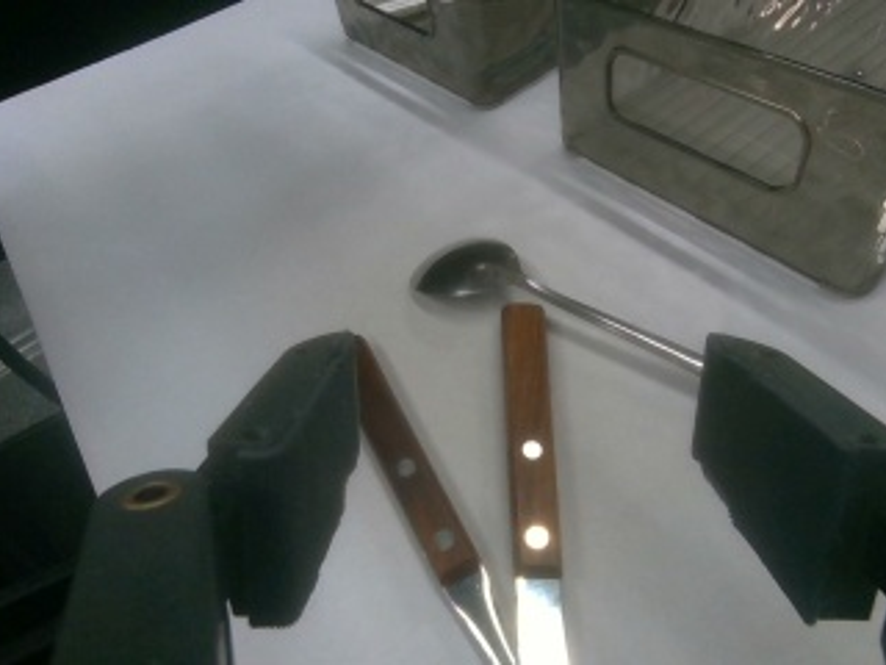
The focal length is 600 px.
Q: How wide should I open the fingers to get around the wooden knife handle at x=524, y=322?
A: 1.4 cm.
Q: What's the length of the vector from the spoon at x=474, y=270 to the wooden knife handle at x=524, y=322?
A: 3.6 cm.
